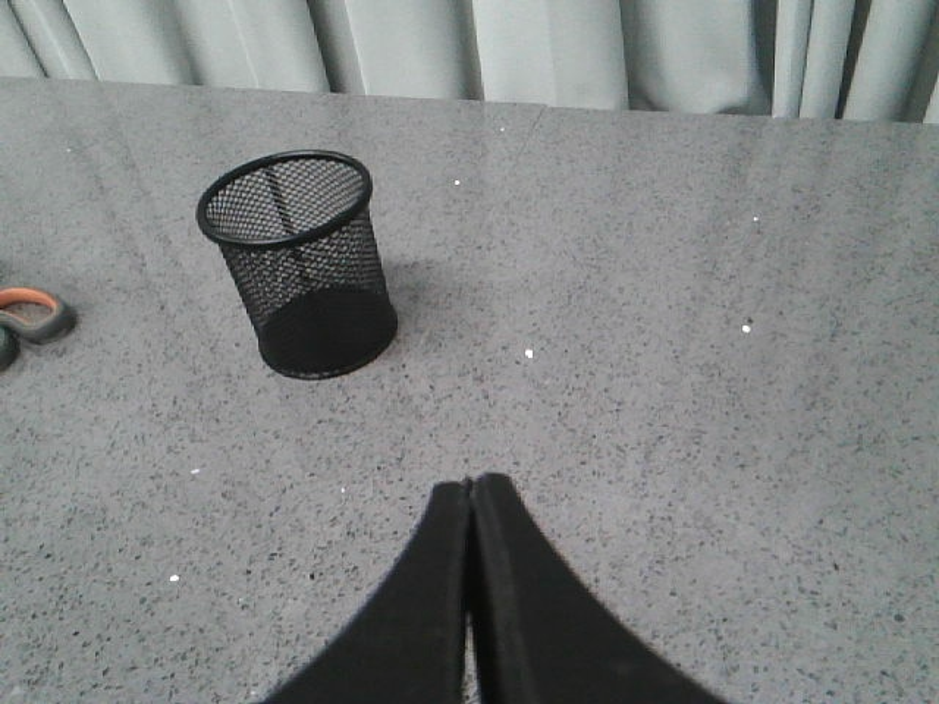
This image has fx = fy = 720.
The scissors near (50, 326), left or right of the fingertips, and how much? Tell me briefly.

Maybe 25.8 cm to the left.

